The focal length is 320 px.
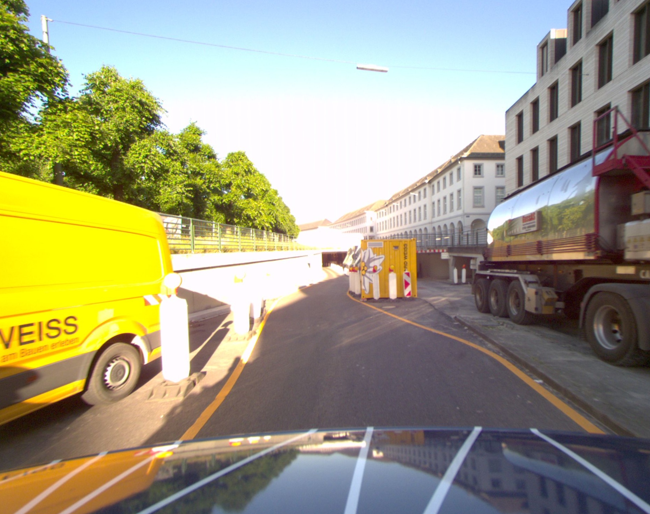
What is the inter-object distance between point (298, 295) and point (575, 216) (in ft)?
54.8

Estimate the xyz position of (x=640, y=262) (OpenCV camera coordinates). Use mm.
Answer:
(3919, 65, 3414)

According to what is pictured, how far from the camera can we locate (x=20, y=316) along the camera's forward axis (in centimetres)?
329

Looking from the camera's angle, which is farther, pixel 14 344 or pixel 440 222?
pixel 440 222

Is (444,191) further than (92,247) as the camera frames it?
Yes

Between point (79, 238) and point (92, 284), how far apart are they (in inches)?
20.8

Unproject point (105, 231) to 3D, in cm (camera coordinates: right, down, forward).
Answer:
(-261, -30, 436)

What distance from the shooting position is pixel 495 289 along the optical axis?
7.77 m

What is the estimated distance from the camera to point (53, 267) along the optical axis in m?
3.67

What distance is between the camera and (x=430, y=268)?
117 ft

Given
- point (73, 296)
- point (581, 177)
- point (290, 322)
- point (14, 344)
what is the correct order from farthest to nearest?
point (290, 322) > point (581, 177) > point (73, 296) > point (14, 344)

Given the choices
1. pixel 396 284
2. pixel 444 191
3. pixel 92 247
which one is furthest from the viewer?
pixel 444 191

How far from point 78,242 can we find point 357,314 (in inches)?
315

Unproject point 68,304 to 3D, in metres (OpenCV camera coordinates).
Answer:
(-2.62, 0.51, 3.77)

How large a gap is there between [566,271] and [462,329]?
252 centimetres

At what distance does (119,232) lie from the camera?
4565 mm

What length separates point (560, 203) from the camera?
535cm

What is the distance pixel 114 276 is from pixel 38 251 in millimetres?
875

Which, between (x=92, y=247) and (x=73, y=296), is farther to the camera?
(x=92, y=247)

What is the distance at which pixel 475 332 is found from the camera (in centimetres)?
649

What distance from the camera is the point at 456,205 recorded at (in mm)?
42381

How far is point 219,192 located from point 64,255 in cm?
2846

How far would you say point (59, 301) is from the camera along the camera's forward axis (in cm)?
368
